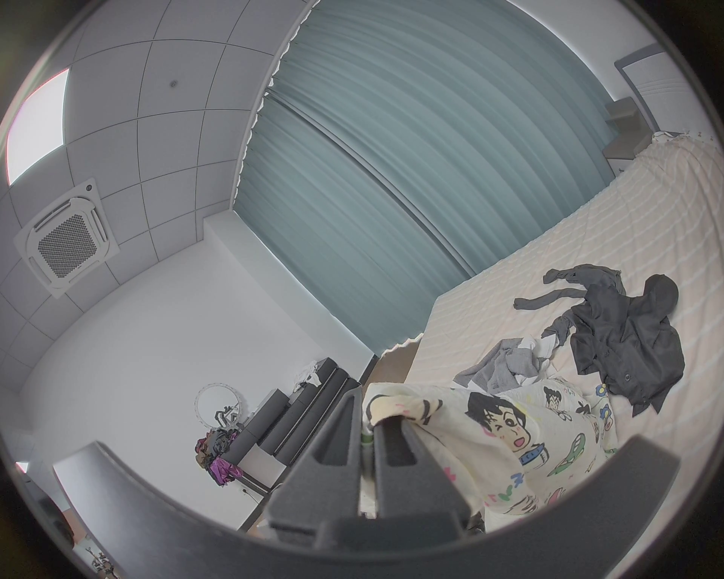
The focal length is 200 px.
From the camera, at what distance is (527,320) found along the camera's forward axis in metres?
0.575

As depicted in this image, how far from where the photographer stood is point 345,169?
1.412 m

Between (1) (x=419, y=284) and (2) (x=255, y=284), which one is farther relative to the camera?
(2) (x=255, y=284)

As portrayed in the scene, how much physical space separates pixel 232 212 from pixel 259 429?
267.8 centimetres

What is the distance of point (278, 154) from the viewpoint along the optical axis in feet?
5.216

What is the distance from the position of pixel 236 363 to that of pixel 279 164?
2150mm

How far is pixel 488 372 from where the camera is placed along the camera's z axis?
520 millimetres

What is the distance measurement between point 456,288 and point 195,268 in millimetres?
2939

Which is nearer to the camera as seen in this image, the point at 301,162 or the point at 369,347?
the point at 301,162

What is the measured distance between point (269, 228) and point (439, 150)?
78.36 inches

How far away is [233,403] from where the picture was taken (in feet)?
5.371

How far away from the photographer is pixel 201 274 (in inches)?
81.38

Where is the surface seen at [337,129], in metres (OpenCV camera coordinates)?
(-0.190, -1.243, 1.252)

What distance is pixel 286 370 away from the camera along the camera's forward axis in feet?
6.940

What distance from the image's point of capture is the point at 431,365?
870mm

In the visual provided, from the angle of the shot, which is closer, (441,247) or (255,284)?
(441,247)

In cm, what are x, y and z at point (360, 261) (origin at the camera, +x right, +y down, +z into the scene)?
(-1.3, -27.0, 184.0)

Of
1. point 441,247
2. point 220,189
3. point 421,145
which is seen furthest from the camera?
point 220,189

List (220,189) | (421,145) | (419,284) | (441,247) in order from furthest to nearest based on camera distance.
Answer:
(220,189)
(419,284)
(441,247)
(421,145)

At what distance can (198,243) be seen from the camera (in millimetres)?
2212

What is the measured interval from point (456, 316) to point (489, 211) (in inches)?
30.33

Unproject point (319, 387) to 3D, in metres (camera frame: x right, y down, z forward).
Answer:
(-0.446, 1.044, 1.932)

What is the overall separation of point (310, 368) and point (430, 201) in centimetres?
204.7
